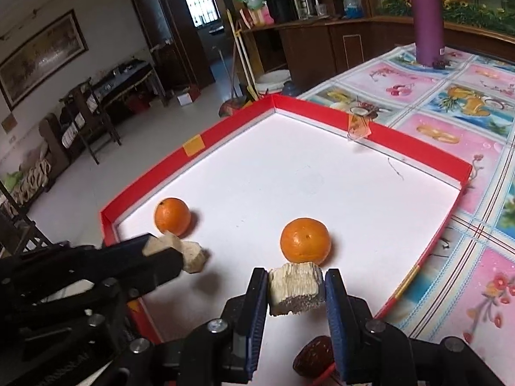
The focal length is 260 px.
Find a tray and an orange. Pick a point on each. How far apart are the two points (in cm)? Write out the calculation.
Tray: at (283, 160), depth ~ 26.4 cm
Orange: at (305, 238), depth ~ 16.1 cm
Offset in the image plane ~ 6.9 cm
Depth offset = 26.4 - 16.1 = 10.3 cm
Distance = sqrt(offset in the image plane**2 + depth offset**2) = sqrt(6.9**2 + 10.3**2) = 12.4 cm
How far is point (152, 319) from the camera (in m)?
0.167
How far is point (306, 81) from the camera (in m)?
1.600
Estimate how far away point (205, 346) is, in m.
0.066
